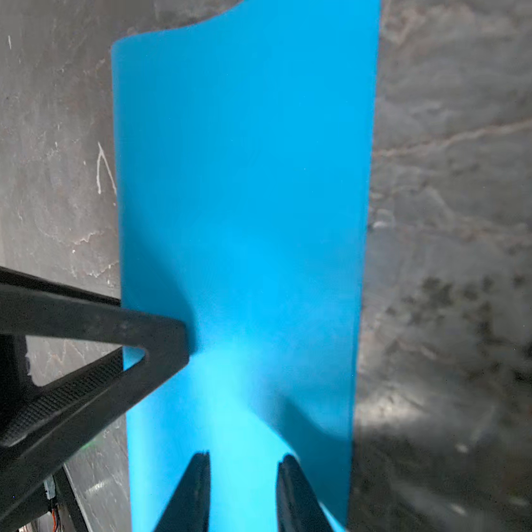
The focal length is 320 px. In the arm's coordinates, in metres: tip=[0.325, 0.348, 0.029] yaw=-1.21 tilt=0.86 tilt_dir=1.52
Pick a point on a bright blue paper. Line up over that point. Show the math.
Bright blue paper: at (245, 93)
Where the gripper would land: (266, 450)
Offset right in the picture ≈ -0.006 m
Offset up in the picture ≈ 0.100 m
Picture right, in the arm's axes = (cos(yaw), sin(yaw)) = (cos(-1.21), sin(-1.21)) = (0.353, -0.936)
Picture up, in the arm's axes = (-sin(yaw), cos(yaw)) = (0.936, 0.353)
Move = offset right × picture right + offset up × picture up = -0.006 × (0.353, -0.936) + 0.100 × (0.936, 0.353) = (0.091, 0.041) m
Goal = tip + move = (0.325, 0.348) + (0.091, 0.041) = (0.416, 0.389) m
Distance to move = √(0.091² + 0.041²) = 0.100 m
Lined up before moving (within 0.02 m)? 0.100 ≥ 0.02, so no
